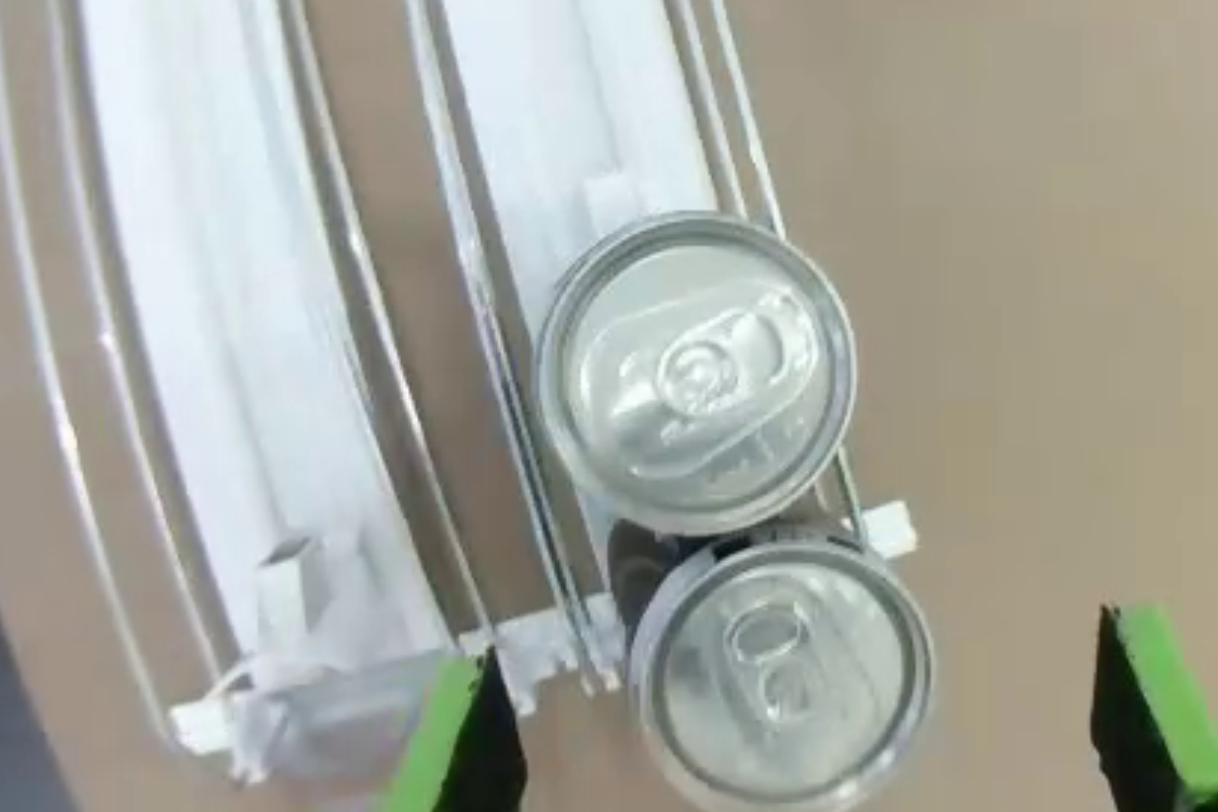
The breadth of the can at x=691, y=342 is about 55 mm.
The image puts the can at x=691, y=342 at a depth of 183 mm.
